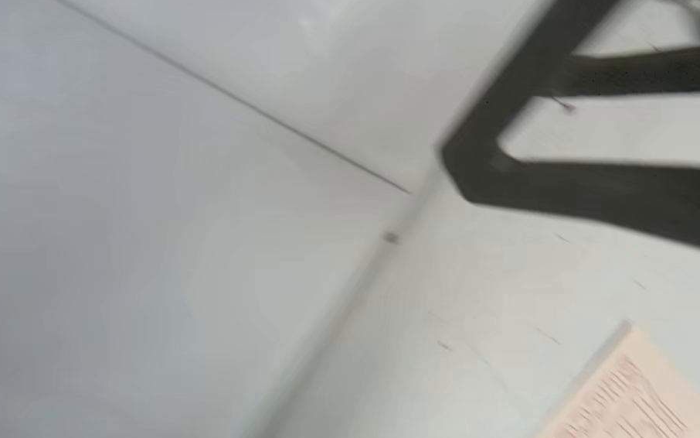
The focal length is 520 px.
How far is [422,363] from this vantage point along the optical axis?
0.252m

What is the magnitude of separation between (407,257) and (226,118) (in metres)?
0.126

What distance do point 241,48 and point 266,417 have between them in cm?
19.6

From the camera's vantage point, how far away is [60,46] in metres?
0.338

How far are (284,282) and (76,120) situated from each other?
144 millimetres

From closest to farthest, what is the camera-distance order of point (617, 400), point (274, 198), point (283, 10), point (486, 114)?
point (486, 114) → point (617, 400) → point (274, 198) → point (283, 10)

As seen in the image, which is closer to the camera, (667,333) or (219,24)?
(667,333)

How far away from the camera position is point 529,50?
0.091 m

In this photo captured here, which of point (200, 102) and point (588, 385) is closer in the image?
point (588, 385)

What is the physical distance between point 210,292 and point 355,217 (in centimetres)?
7.7

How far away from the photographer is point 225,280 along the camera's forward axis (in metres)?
0.275

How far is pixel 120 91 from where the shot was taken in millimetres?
322

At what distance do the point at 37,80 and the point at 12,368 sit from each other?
0.147m

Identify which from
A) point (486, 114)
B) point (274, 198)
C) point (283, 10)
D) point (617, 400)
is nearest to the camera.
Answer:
point (486, 114)

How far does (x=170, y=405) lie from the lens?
25.7 cm

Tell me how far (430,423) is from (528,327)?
2.55 inches

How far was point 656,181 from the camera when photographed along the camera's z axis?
0.086 m

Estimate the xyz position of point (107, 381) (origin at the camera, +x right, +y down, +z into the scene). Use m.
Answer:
(-0.102, 0.066, 0.264)

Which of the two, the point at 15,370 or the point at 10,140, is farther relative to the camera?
the point at 10,140

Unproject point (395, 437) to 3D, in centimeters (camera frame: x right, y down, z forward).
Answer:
(2.3, 9.3, 24.2)

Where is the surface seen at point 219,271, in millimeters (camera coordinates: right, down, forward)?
(-59, 24, 277)

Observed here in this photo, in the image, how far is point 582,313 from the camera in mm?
253

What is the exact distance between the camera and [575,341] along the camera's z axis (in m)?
0.248
